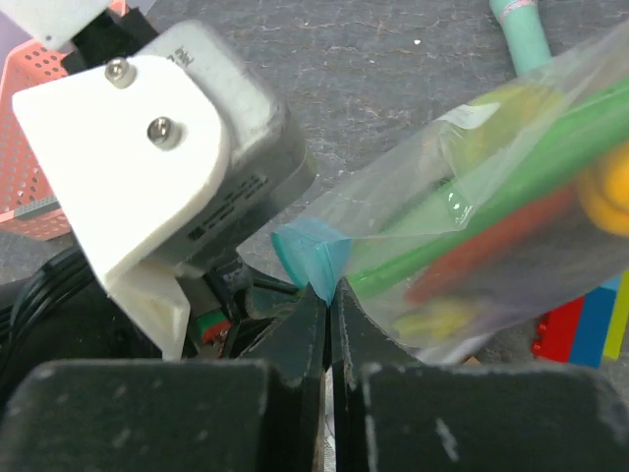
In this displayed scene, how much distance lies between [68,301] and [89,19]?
8.2 cm

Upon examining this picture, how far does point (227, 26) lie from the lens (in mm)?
610

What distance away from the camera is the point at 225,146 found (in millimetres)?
79

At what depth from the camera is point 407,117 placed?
449 millimetres

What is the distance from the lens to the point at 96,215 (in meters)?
0.078

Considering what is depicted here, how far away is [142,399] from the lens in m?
0.033

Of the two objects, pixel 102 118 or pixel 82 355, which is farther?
pixel 82 355

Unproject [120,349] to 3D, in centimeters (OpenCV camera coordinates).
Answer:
(-6.3, 3.7, 14.1)

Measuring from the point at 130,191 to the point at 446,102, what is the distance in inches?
16.53

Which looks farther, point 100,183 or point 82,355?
point 82,355

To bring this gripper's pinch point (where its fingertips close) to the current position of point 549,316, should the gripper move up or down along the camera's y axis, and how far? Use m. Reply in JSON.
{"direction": "down", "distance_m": 0.043}

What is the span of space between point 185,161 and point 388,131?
40.0 centimetres

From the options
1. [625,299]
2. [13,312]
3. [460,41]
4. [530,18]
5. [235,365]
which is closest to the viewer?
[235,365]

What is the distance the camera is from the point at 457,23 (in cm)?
46.9

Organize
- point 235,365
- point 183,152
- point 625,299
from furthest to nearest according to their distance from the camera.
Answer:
point 625,299 > point 183,152 > point 235,365

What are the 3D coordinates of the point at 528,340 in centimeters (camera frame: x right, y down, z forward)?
(17.3, 8.5, 33.4)

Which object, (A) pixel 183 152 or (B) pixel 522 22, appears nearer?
(A) pixel 183 152

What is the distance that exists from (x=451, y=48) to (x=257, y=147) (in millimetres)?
452

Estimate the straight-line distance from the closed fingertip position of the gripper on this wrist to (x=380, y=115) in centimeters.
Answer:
35.3

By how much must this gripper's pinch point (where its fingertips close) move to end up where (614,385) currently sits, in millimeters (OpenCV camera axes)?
(218, 95, 154)

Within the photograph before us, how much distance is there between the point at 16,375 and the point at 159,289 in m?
0.052

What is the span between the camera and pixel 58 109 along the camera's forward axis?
0.083 meters

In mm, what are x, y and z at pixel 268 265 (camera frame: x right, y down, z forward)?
(-47, 30, 446)

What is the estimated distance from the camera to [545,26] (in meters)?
0.427

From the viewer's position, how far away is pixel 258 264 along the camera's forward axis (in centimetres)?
45.1

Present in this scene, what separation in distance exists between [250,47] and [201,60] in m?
0.543

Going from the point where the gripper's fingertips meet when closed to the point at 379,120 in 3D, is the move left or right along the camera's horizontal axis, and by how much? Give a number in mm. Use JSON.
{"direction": "right", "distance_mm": 66}
